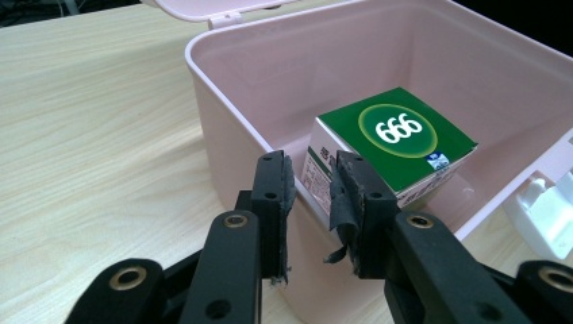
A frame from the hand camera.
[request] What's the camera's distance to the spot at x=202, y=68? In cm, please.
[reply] Looks like 17.7 cm.
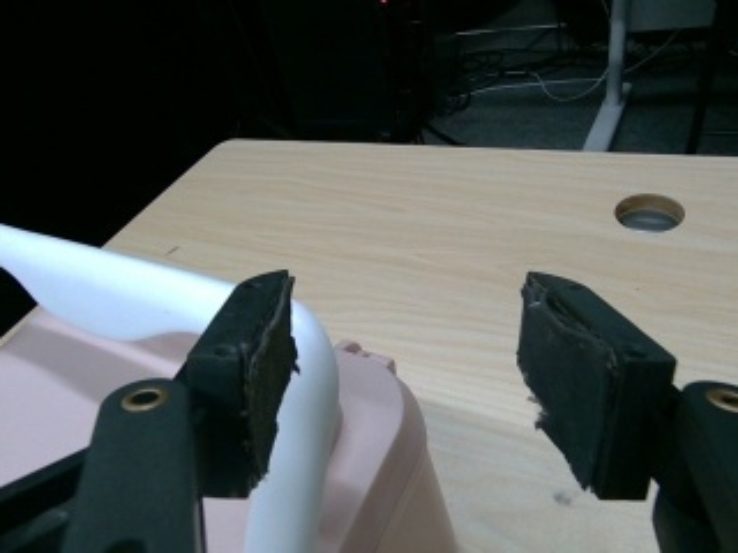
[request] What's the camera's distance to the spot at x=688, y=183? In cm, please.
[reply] Looks like 41.9 cm.
